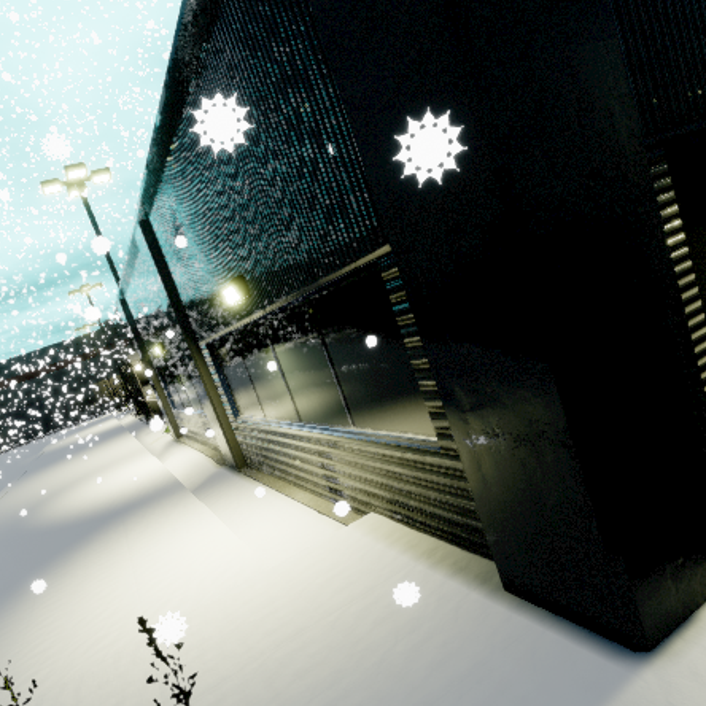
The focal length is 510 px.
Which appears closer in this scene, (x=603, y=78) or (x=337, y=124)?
(x=603, y=78)

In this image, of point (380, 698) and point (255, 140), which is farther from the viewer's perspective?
point (255, 140)

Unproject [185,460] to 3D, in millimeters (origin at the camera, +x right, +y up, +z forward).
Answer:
(-4405, -2825, 12728)

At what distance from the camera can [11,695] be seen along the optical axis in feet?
12.1

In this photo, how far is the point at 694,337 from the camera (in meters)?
3.26

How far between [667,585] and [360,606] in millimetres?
1999

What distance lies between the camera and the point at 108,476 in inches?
526

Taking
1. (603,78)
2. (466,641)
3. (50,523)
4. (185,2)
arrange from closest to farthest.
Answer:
(603,78)
(466,641)
(185,2)
(50,523)

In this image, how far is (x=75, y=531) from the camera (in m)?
8.64

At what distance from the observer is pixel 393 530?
4.79 meters

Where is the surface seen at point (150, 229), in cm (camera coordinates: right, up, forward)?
(-375, 223, 925)

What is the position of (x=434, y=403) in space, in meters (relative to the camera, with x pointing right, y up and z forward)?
(0.57, -0.38, 3.72)

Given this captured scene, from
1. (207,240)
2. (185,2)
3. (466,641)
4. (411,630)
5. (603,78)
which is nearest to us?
(603,78)

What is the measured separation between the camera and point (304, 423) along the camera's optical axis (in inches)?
253

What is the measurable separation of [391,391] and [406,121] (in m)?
2.27

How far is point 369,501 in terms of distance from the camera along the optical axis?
531cm

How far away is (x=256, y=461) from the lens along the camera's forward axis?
352 inches

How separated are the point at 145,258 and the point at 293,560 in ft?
23.8

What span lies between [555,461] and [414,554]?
203 centimetres

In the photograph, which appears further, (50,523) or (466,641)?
(50,523)

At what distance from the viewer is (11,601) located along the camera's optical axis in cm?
617

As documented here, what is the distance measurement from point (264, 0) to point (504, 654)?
456 centimetres

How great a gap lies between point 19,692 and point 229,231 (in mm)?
4939
